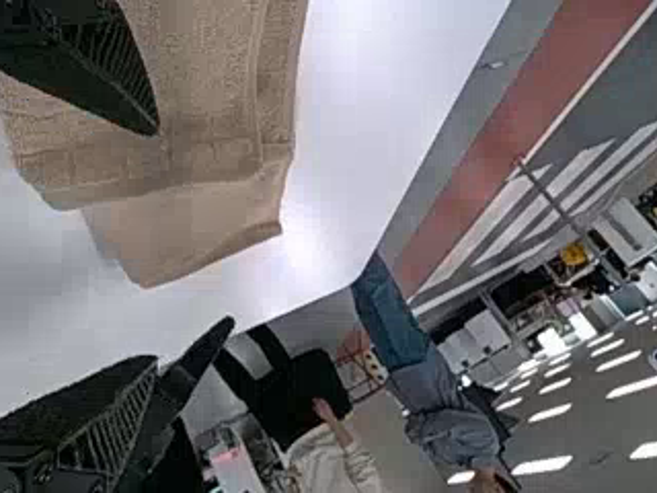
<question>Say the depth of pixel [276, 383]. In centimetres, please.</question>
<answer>293.6 centimetres</answer>
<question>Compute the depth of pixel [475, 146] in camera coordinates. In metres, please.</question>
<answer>2.756 metres</answer>
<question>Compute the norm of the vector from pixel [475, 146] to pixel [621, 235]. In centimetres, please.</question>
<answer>519.1 centimetres</answer>
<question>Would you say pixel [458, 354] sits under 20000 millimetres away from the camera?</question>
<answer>Yes</answer>
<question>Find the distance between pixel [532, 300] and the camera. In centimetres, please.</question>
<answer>922.1 centimetres</answer>
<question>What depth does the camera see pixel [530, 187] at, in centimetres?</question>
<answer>417.2 centimetres</answer>
